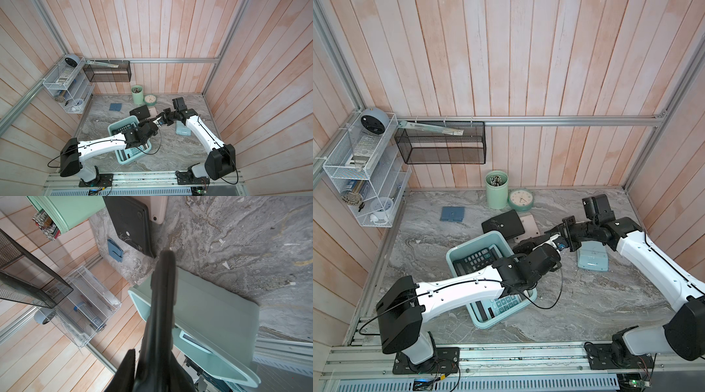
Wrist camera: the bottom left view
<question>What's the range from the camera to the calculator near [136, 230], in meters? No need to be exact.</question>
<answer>0.26 meters</answer>
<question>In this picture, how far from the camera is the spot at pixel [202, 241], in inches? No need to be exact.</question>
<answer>9 inches</answer>
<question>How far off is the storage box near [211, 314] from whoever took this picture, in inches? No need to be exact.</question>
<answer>9 inches</answer>
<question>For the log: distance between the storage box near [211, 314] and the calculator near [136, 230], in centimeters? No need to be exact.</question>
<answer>24 centimeters</answer>
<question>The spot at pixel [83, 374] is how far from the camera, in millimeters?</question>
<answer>634 millimeters</answer>
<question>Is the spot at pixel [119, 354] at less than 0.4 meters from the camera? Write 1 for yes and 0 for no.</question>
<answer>0</answer>
